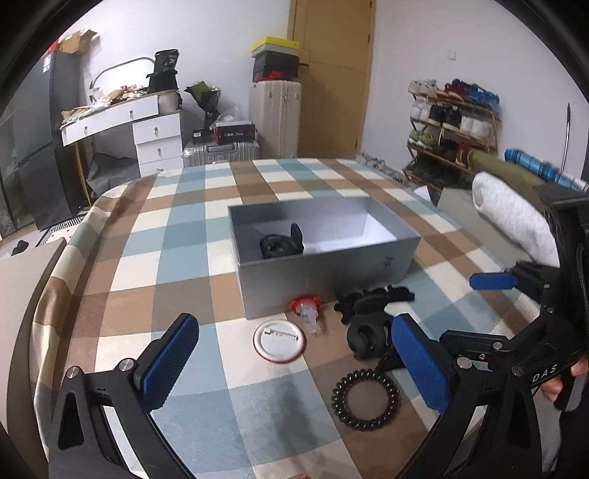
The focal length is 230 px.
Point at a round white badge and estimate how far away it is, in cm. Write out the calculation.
Pixel: (279, 340)
Edges: (252, 341), (305, 341)
Span in pixels = 305 - 252 = 53 px
Physical span ≈ 4.4 cm
Depth = focal length × physical span / span in pixels = 230 × 4.4 / 53 = 19.1 cm
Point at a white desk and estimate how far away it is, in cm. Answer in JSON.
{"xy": [122, 122], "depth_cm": 96.6}
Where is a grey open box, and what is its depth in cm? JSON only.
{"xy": [331, 268], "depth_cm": 18.8}
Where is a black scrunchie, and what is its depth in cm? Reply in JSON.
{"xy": [366, 338], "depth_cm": 16.4}
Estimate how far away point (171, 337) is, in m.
0.080
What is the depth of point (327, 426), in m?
0.124
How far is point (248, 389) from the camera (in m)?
0.144
